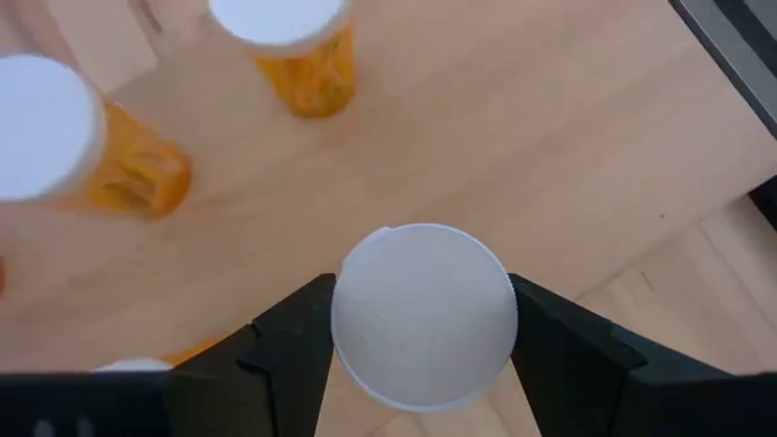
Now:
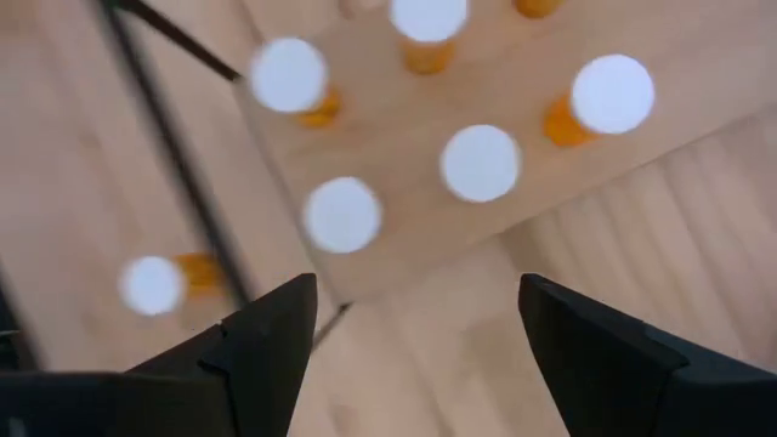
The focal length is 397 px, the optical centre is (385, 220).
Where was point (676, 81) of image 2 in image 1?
[545, 198]
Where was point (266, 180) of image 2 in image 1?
out of view
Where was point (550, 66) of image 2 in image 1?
[349, 190]
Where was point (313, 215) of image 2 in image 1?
out of view
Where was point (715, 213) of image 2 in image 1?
hidden
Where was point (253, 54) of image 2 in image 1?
out of view
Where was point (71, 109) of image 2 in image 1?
out of view
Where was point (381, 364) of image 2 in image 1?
out of view
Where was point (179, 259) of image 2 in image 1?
out of view
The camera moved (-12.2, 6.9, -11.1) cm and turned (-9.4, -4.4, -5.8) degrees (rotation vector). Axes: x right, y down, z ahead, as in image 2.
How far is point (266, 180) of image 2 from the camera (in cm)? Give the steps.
In image 1: out of view, so can't triangulate
Estimated depth ≈ 35.6 cm
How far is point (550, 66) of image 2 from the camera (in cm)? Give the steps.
In image 1: (349, 190)
Lens distortion: small
Corrected for the turn = (349, 190) rotated by (9.4, 4.4, 5.8) degrees = (386, 121)
Shift in x = 386 - 550 = -164 px
Pixels from centre = 386 - 385 = 1 px
Depth = (focal length × move right - pixels from centre × move ahead) / shift = (397 × (-12.2) - 1 × (-11.1)) / (-164) = (-4843.4 - (-11.1)) / (-164) = -4832.3 / (-164) = 29.5 cm
